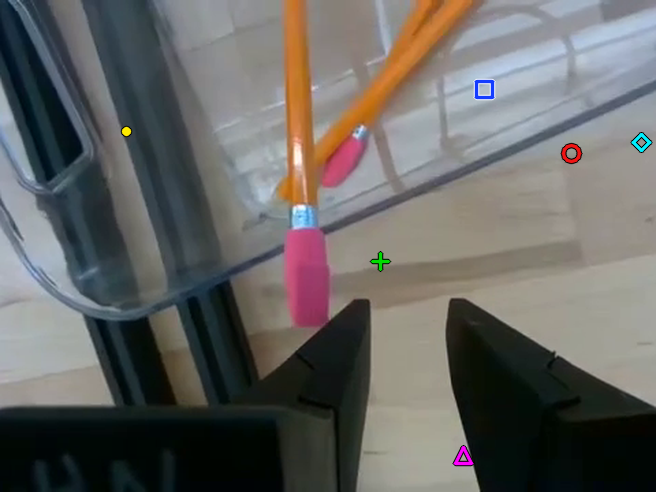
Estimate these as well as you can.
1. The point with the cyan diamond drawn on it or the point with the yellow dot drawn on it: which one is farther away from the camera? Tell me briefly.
Farther: the point with the yellow dot drawn on it
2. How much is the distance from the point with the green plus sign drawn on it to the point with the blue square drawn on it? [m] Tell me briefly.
Looks like 0.088m.
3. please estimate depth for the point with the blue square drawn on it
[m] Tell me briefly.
It's 0.182m away.
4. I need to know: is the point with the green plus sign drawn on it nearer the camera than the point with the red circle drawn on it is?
No
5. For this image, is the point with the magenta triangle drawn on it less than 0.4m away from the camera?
Yes
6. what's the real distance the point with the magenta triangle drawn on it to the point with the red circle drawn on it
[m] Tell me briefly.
roughly 0.150m
